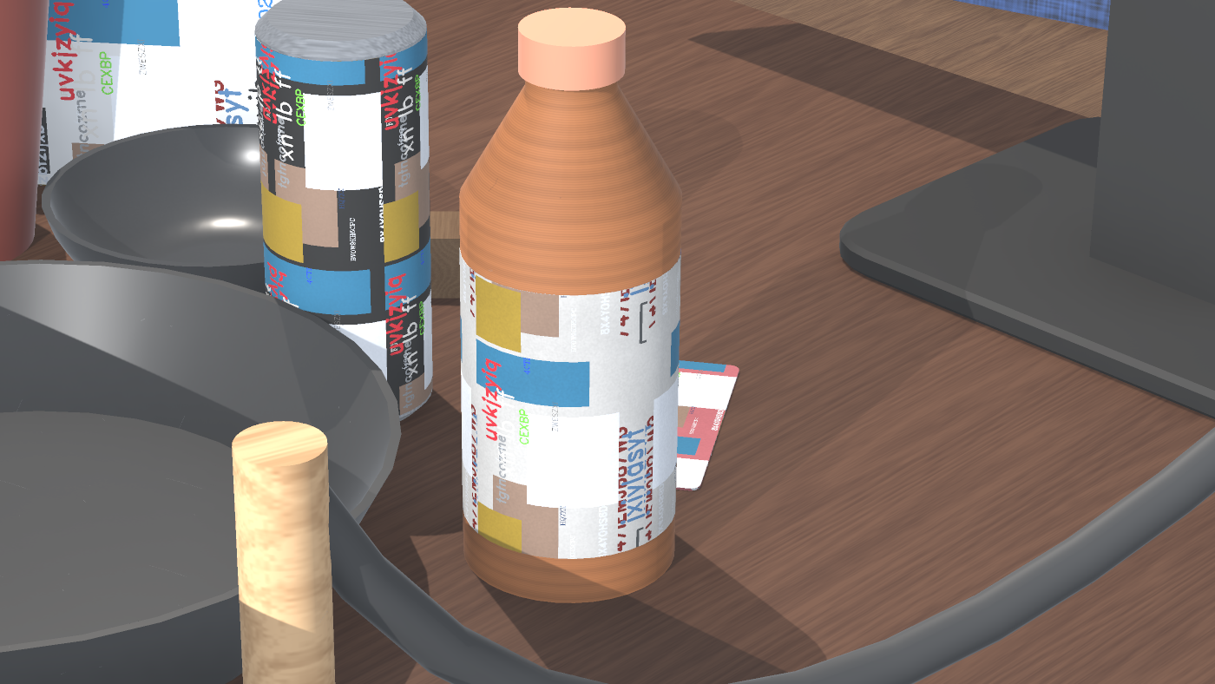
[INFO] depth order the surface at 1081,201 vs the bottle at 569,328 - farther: The surface at 1081,201.
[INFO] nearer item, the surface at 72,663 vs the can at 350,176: The surface at 72,663.
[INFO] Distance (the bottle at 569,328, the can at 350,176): 0.122 metres.
